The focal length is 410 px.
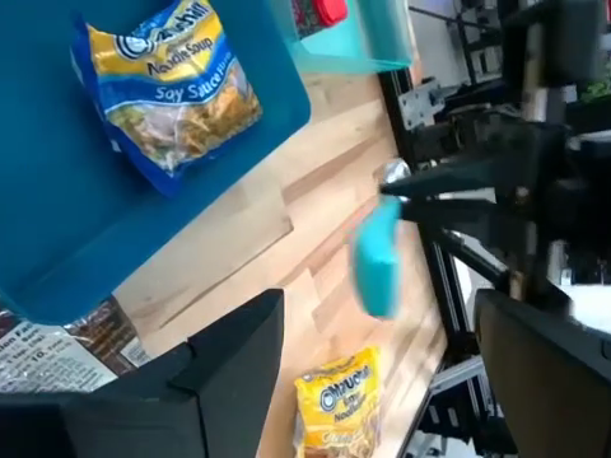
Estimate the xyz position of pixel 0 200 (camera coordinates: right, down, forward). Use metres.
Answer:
(-0.163, -0.015, 0.238)

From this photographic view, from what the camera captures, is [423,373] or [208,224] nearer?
[208,224]

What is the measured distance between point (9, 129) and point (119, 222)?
77mm

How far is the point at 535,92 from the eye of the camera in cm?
19.7

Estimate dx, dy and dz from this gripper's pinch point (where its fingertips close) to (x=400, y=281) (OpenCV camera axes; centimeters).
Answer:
(11.9, 5.8, 48.8)

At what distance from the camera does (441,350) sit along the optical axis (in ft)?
2.294

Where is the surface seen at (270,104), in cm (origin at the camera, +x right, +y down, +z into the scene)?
(-2.9, -10.7, 36.3)

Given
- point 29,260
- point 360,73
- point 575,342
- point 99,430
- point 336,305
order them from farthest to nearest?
point 360,73
point 336,305
point 29,260
point 575,342
point 99,430

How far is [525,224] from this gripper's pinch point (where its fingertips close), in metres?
0.125

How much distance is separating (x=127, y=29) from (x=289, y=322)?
0.276 meters

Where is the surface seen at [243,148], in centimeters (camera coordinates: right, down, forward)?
(-4.8, -6.4, 33.5)

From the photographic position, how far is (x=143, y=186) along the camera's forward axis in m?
0.300

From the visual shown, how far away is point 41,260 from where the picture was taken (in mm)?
250

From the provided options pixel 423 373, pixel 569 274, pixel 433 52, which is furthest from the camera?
pixel 433 52

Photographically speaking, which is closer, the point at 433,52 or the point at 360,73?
the point at 360,73

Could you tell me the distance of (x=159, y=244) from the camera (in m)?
0.232

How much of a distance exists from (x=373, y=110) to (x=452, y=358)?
451mm

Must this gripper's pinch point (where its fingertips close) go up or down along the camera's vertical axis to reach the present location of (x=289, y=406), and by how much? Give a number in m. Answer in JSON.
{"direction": "down", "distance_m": 0.150}

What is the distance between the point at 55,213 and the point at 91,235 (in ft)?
0.078

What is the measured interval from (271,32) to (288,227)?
0.578ft

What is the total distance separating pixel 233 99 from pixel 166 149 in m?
0.072

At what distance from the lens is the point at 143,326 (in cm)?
29.3

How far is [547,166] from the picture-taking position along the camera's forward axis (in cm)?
19.3

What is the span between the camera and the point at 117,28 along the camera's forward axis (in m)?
0.296

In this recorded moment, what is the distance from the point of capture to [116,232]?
0.274 m

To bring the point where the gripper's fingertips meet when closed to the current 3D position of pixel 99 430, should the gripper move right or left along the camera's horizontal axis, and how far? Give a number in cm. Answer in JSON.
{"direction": "left", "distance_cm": 4.0}

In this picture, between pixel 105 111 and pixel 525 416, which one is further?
pixel 105 111
